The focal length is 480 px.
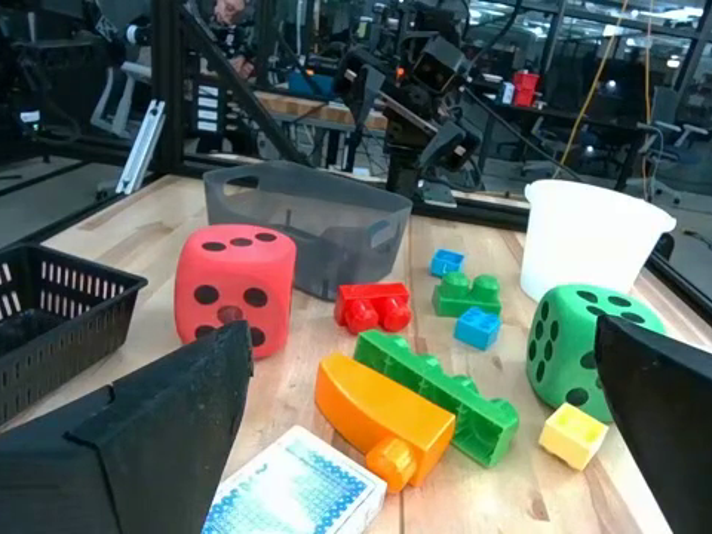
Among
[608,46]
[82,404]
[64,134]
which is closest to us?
[82,404]

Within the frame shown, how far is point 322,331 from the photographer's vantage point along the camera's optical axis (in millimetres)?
418

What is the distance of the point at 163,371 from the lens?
8.1 cm

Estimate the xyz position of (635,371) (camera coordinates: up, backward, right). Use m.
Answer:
(-0.020, -0.088, 0.053)

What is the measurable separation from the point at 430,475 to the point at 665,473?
227mm

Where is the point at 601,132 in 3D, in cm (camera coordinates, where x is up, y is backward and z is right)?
(106.9, -368.5, 195.6)

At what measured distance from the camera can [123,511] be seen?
0.066 m

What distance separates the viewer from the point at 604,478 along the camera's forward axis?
30.0 centimetres

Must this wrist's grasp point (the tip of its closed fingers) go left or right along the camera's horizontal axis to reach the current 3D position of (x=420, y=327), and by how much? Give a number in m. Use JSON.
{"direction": "right", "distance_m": 0.042}

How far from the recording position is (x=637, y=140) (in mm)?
3579

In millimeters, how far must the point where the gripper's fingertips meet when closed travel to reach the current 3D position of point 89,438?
69

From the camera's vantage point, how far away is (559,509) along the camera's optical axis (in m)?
0.276

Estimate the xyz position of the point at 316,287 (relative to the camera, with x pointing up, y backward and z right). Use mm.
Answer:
(-19, -464, -36)

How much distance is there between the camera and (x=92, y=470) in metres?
0.060

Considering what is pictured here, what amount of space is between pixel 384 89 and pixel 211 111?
1431 millimetres

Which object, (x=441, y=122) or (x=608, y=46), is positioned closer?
(x=441, y=122)

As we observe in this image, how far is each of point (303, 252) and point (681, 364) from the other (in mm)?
392

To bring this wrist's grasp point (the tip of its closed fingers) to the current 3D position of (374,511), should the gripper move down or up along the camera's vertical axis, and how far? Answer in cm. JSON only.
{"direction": "down", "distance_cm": 11.2}

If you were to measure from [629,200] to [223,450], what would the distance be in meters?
0.571

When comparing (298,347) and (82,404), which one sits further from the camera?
(298,347)

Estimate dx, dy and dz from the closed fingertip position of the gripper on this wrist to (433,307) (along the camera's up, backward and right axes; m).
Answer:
(-0.023, -0.370, 0.060)

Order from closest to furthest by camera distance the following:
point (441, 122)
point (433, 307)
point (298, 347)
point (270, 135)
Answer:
point (298, 347) → point (433, 307) → point (441, 122) → point (270, 135)

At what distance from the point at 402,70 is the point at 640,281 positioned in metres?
0.408

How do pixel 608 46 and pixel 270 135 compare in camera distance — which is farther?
pixel 608 46

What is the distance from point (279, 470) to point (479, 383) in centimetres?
18.2

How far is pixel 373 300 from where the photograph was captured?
42.4 centimetres

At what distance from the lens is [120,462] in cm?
6.4
